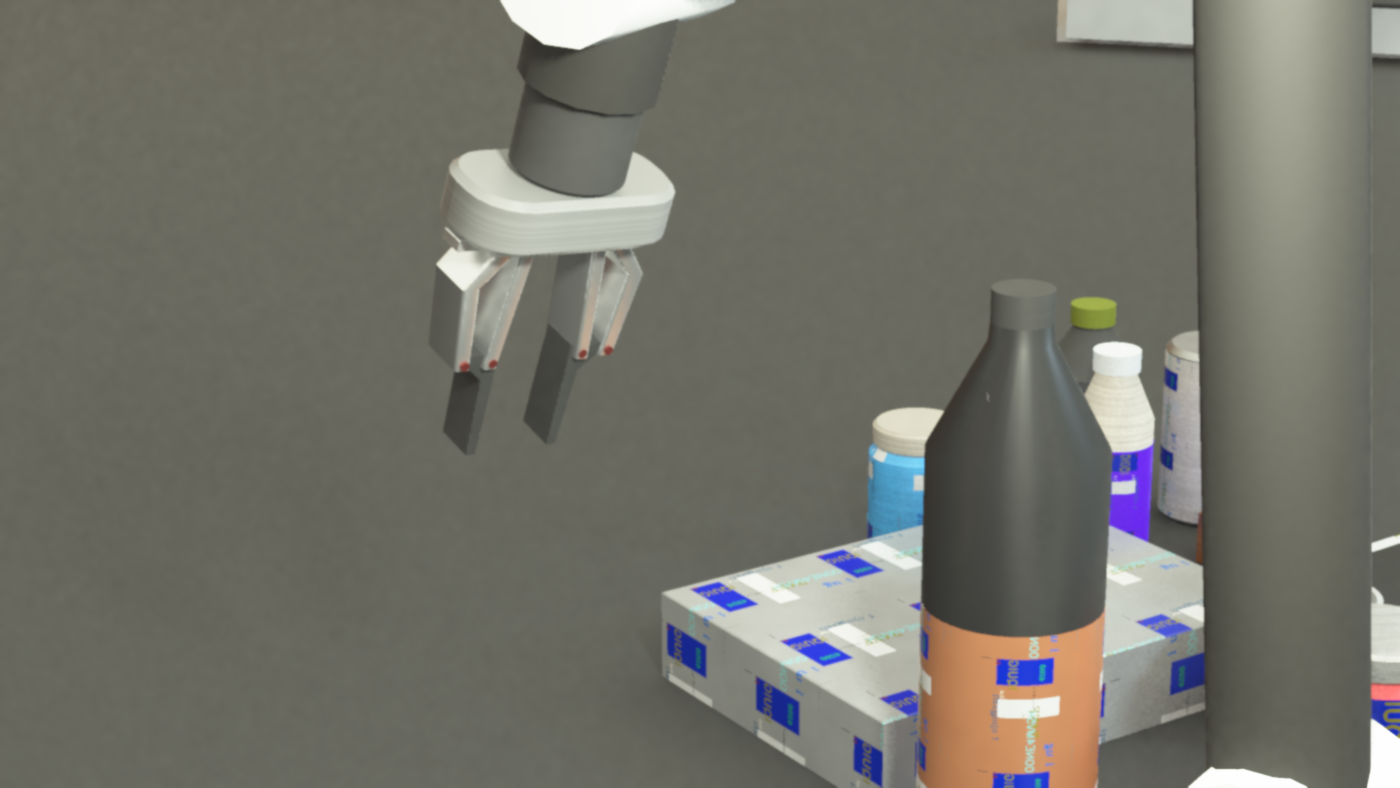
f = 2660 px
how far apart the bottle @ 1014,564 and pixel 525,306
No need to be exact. roughly 1.1 m
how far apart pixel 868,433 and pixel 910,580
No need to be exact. roughly 0.4 m
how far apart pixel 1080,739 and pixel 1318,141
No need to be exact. roughly 0.4 m
